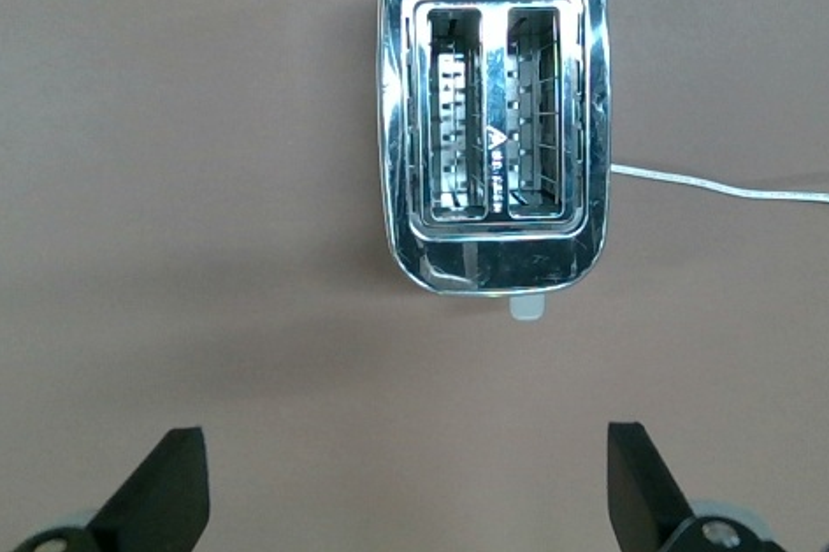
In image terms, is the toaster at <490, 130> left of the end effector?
nope
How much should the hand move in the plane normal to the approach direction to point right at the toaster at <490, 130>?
right 40 mm / up 64 mm
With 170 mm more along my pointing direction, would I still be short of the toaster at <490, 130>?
yep
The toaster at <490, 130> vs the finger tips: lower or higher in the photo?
higher
